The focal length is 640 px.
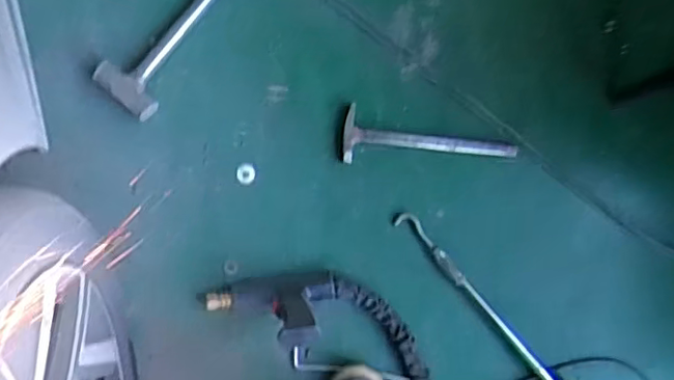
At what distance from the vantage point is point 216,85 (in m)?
1.083

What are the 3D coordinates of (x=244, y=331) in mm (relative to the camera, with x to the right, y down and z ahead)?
(-155, 237, 1077)

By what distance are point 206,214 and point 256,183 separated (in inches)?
3.92

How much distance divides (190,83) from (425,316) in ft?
1.841

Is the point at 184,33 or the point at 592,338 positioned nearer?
the point at 184,33

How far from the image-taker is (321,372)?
3.541 feet

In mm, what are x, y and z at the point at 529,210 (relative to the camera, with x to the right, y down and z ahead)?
(334, 35, 1120)

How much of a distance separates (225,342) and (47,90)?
0.503 metres

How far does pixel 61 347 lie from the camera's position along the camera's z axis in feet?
2.499

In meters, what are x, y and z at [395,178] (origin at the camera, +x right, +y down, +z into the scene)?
(0.098, -0.020, 1.083)

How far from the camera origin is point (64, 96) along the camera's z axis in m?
1.044

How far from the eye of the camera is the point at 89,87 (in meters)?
1.059

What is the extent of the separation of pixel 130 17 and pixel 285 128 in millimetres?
319

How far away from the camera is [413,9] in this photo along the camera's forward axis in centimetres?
109.2

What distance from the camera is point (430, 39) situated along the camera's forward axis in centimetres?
109.3

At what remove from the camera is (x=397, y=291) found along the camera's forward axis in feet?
3.634

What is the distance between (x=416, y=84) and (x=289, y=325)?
44.9 cm

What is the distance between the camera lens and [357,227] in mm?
1097

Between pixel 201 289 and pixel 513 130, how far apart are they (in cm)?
58.3
